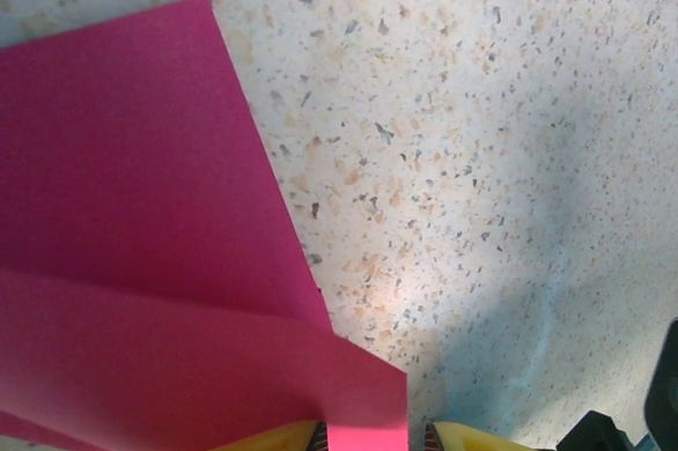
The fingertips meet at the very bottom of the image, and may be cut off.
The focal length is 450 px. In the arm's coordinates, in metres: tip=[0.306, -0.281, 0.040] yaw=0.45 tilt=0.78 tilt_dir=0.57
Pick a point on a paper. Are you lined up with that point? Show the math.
Paper: at (127, 207)
Going straight down, the gripper lands at: (308, 392)
Gap right in the picture ≈ -0.029 m
Gap up in the picture ≈ 0.050 m
Picture right, in the arm's axes = (cos(yaw), sin(yaw)) = (cos(0.45), sin(0.45)) = (0.900, 0.435)
Picture up, in the arm's axes = (-sin(yaw), cos(yaw)) = (-0.435, 0.900)
Move = gap right · picture right + gap up · picture up = -0.029 · (0.900, 0.435) + 0.050 · (-0.435, 0.900) = (-0.048, 0.032) m
Target = tip + move = (0.306, -0.281) + (-0.048, 0.032) = (0.258, -0.249) m
Length of the move = √((-0.048)² + 0.032²) = 0.058 m
Lined up (within 0.02 m)? 0.058 ≥ 0.02, so no
